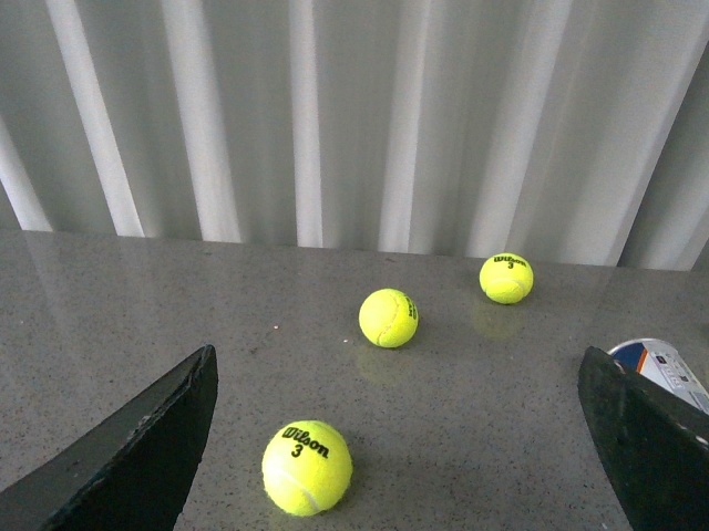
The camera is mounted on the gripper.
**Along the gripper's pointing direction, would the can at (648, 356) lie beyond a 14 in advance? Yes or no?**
no

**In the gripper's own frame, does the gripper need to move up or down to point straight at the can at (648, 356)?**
down

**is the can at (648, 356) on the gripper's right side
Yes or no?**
yes

